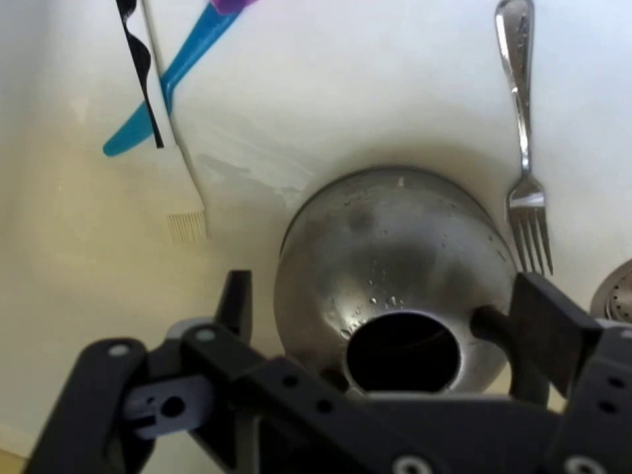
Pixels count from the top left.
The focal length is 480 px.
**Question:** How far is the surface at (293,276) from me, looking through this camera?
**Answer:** approximately 344 millimeters

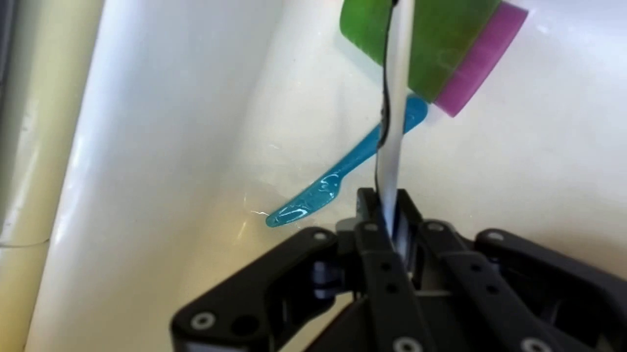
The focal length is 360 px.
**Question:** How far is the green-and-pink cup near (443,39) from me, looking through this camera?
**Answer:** approximately 211 millimeters

